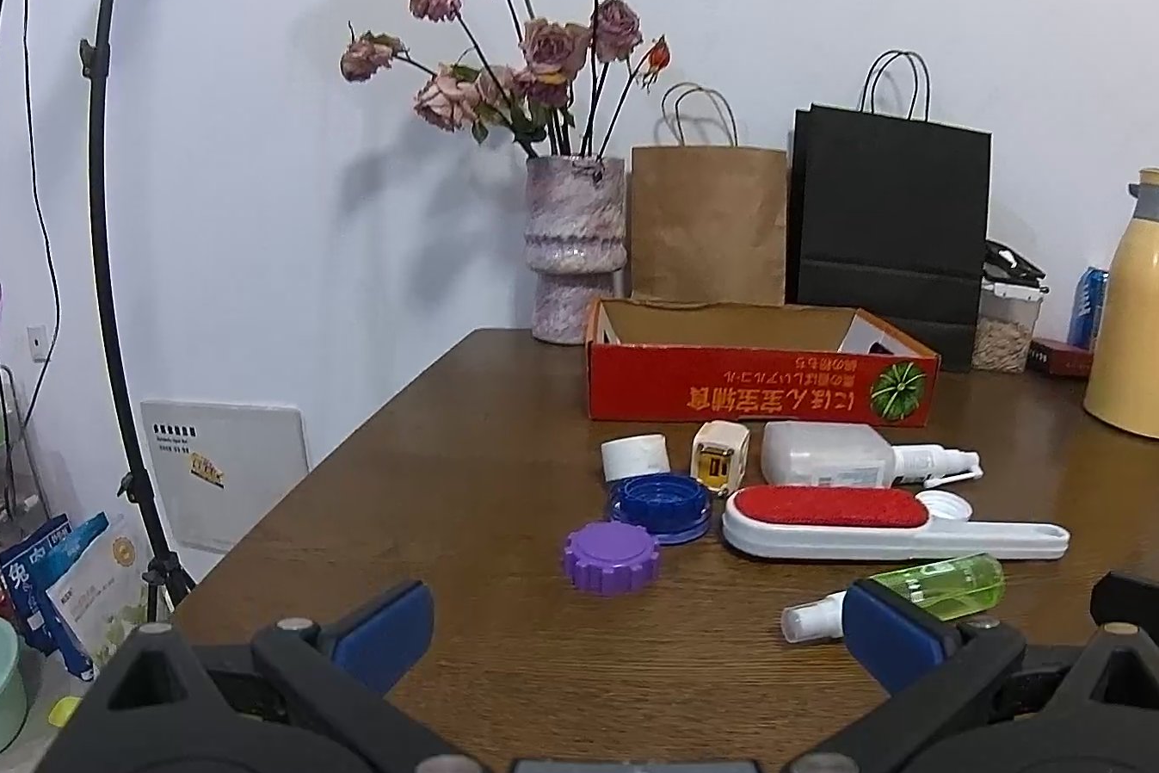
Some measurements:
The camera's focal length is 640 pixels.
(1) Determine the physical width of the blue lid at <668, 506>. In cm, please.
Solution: 6.1
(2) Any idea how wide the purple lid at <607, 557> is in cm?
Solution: 5.2
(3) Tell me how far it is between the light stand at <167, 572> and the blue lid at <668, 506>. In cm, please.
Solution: 77.1
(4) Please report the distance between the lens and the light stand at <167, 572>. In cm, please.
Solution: 70.4
